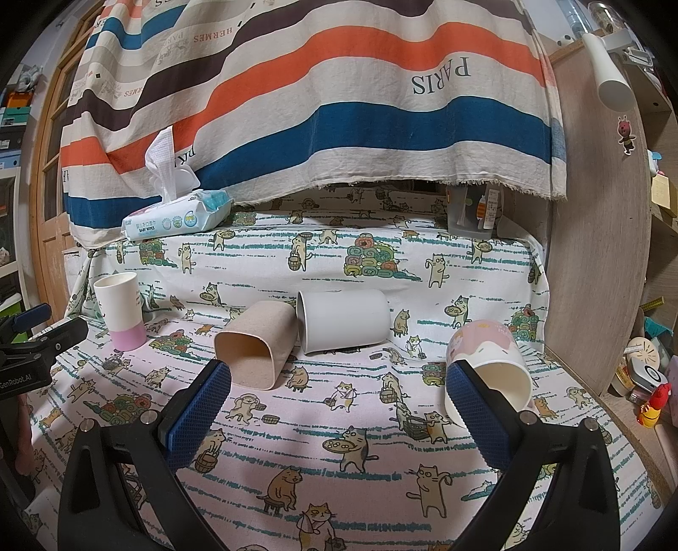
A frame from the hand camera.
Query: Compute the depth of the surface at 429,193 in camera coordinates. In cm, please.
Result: Around 48.4 cm.
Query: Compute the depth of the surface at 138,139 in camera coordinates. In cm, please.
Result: Around 34.5 cm.
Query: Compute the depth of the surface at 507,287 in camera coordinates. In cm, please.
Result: Around 35.6 cm.
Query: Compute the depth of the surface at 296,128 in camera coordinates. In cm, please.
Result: Around 34.4 cm.
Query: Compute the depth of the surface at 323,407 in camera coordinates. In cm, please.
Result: Around 23.6 cm.
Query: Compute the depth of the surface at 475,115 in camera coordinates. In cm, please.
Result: Around 23.8 cm.
